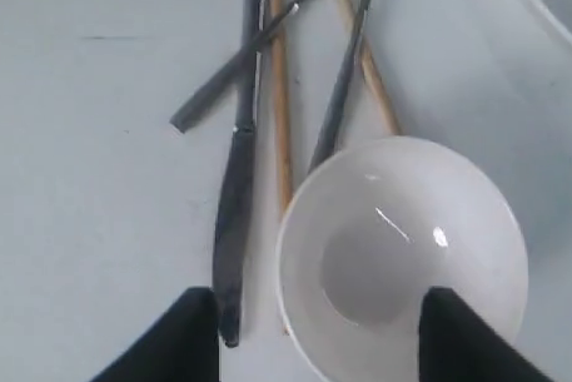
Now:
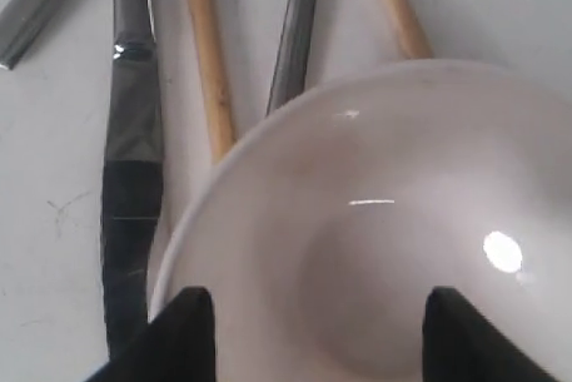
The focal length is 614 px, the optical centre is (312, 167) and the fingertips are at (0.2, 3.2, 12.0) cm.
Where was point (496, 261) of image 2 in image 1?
[438, 241]
